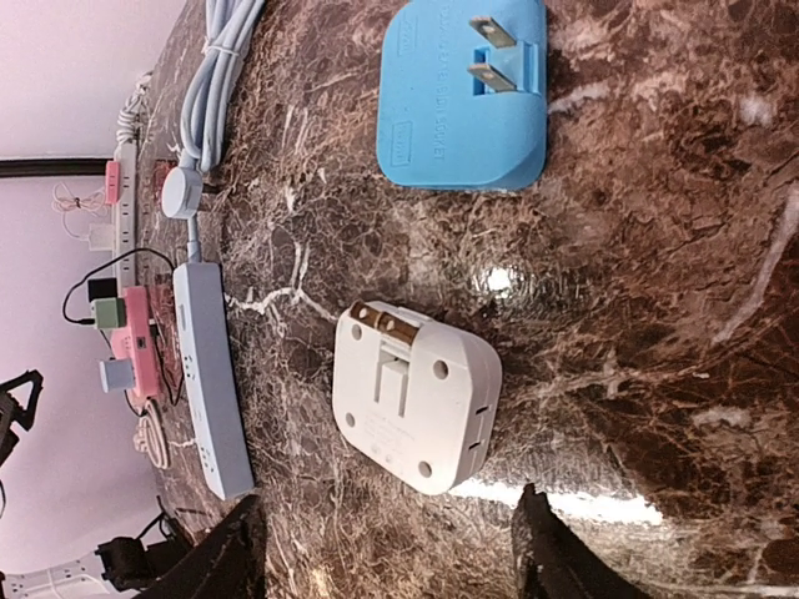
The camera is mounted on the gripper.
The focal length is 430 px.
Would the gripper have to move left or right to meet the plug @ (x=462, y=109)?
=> right
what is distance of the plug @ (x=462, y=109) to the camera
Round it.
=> about 11 centimetres
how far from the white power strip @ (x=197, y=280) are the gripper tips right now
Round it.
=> about 23 centimetres
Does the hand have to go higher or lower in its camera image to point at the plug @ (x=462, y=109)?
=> up
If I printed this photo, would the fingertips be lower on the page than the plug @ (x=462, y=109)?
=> yes
